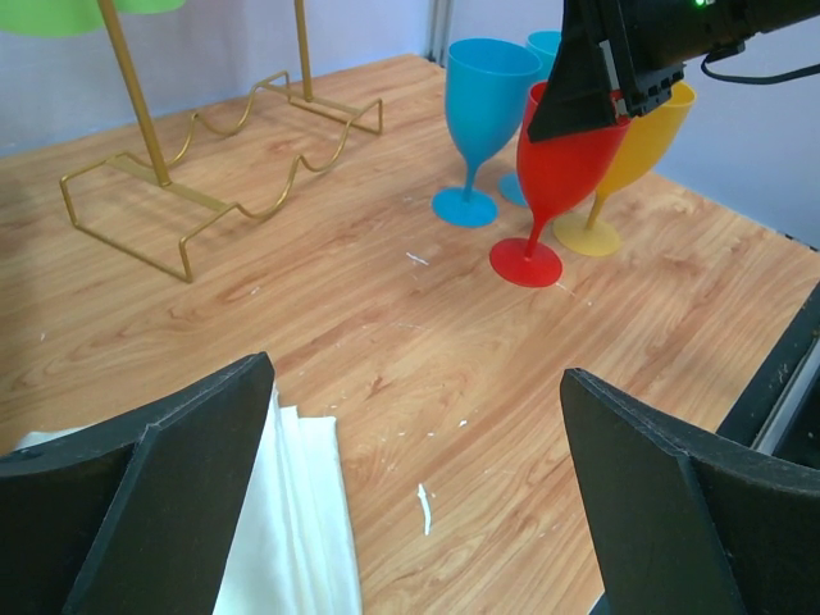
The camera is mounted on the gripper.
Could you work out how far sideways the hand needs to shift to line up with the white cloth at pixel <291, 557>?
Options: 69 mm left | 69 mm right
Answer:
69 mm left
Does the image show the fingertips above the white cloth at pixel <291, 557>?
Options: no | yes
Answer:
yes
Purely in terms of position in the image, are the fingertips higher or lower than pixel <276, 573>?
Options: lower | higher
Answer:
higher
